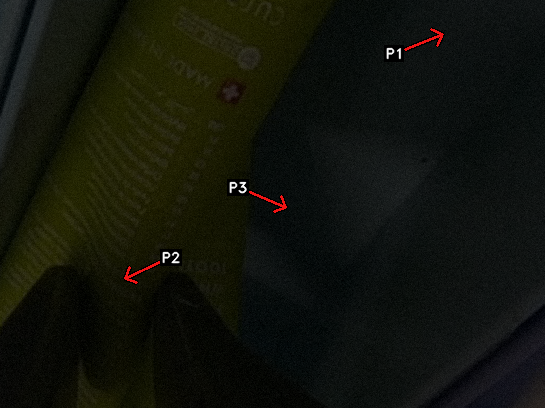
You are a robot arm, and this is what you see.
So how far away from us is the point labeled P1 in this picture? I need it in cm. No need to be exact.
It's 16 cm away.
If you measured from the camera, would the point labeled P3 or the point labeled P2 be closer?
It's the point labeled P2.
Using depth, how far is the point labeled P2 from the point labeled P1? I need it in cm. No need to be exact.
My estimate is 8 cm.
